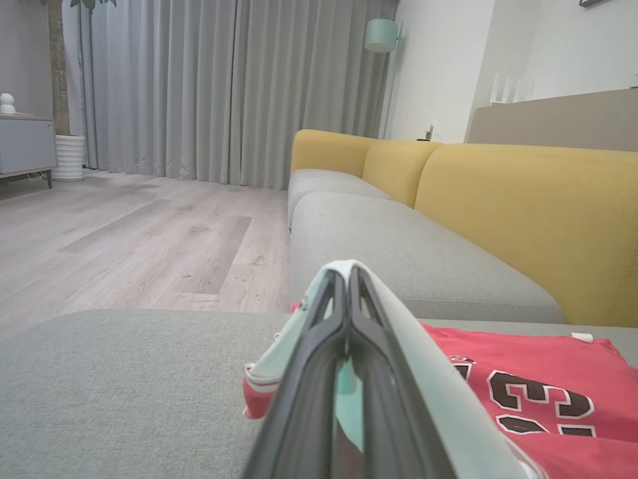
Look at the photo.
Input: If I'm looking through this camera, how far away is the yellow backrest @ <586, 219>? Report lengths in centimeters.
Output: 67.7 cm
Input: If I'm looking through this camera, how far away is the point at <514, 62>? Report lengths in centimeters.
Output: 169.8 cm
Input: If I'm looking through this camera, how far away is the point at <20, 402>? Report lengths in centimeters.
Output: 25.7 cm
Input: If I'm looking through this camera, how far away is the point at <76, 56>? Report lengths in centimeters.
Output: 316.0 cm
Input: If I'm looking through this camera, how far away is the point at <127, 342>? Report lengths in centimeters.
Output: 34.4 cm
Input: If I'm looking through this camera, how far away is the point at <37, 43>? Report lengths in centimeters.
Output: 261.0 cm
